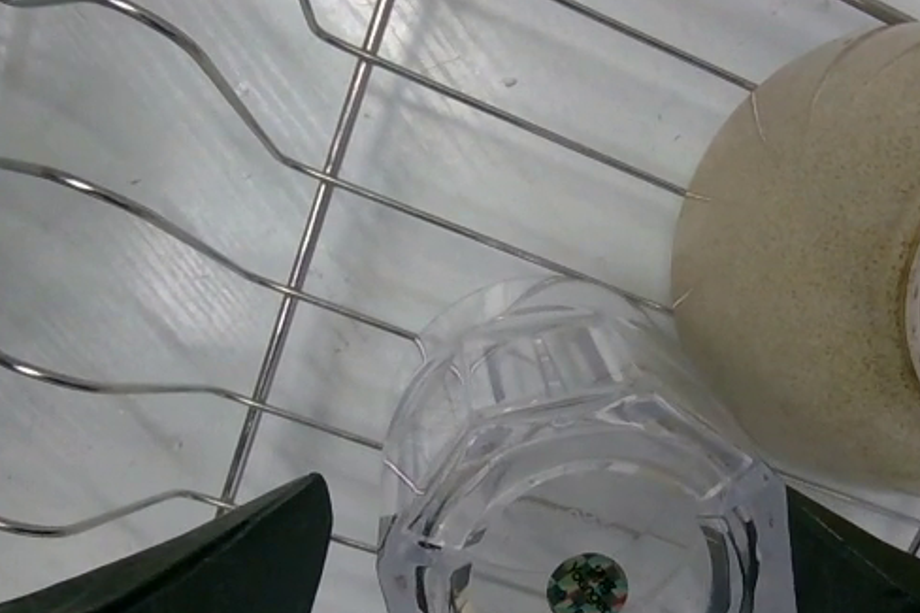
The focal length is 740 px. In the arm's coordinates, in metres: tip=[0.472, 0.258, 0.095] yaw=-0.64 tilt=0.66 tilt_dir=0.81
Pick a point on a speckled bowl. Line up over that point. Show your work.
Speckled bowl: pixel (853, 238)
Spot straight below the gripper: (537, 495)
Gap right in the picture ≈ 0.059 m
Gap up in the picture ≈ 0.050 m
Picture right, in the arm's axes = (cos(yaw), sin(yaw)) = (cos(-0.64), sin(-0.64)) = (0.802, -0.597)
Picture up, in the arm's axes = (-sin(yaw), cos(yaw)) = (0.597, 0.802)
Move = gap right × picture right + gap up × picture up = 0.059 × (0.802, -0.597) + 0.050 × (0.597, 0.802) = (0.077, 0.005) m
New position = tip + move = (0.472, 0.258) + (0.077, 0.005) = (0.549, 0.263) m
Length of the move = √(0.077² + 0.005²) = 0.077 m
Already lined up (within 0.02 m)? 0.077 ≥ 0.02, so no
